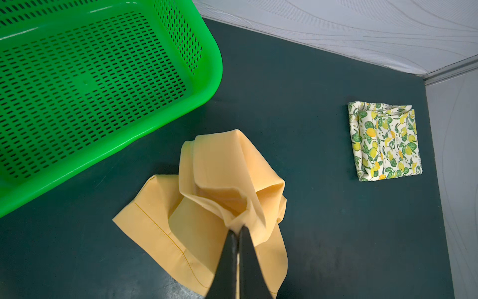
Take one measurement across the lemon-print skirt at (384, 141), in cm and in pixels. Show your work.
Actual size ≈ 18.1 cm
Edges: (379, 103), (389, 178)
Size in pixels = √((389 - 379)² + (178 - 103)²) = 76 px
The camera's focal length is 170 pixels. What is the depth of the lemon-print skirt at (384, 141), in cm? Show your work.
Distance = focal length · actual size / size in pixels = 170 · 18.1 / 76 = 40.5 cm
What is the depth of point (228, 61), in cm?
35.2
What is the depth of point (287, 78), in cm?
38.9
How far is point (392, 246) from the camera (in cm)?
42.3
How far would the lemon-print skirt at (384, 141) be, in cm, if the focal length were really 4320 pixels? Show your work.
Distance = focal length · actual size / size in pixels = 4320 · 18.1 / 76 = 1028.8 cm
